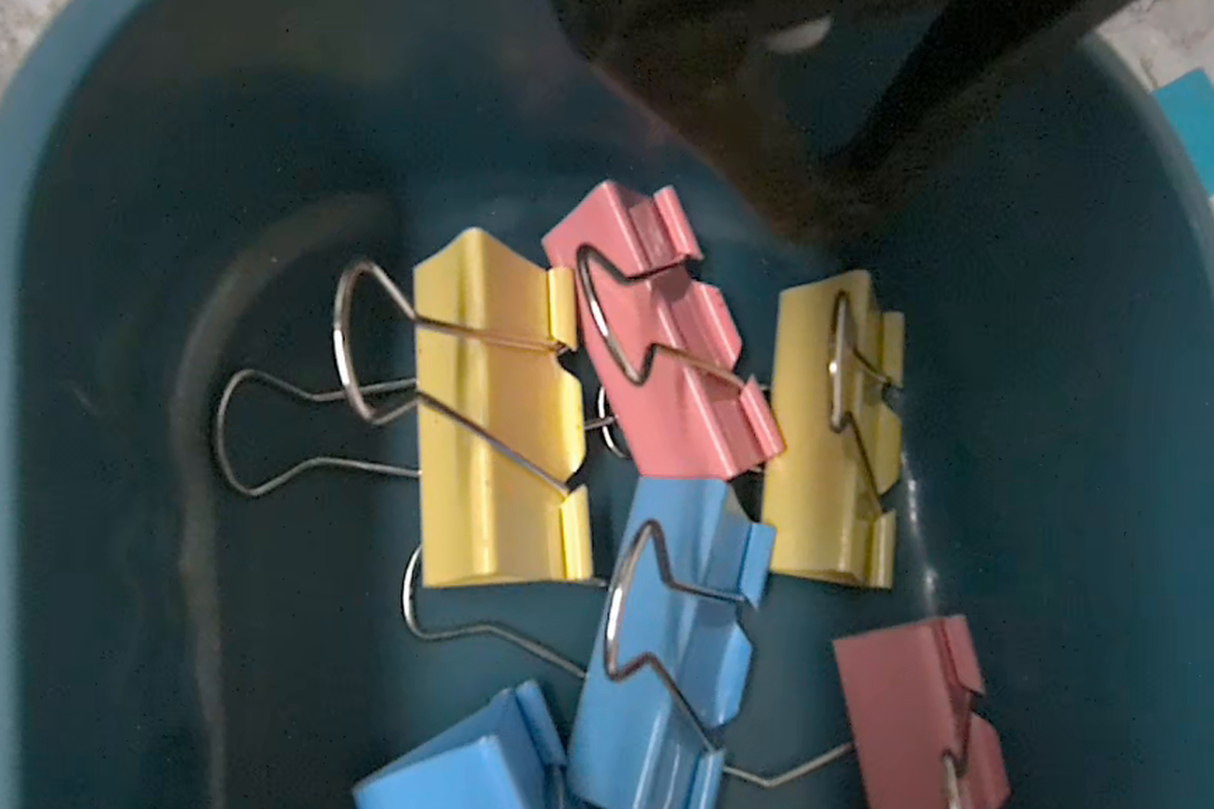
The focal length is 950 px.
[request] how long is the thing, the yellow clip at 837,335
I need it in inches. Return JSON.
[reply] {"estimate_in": 2.1}
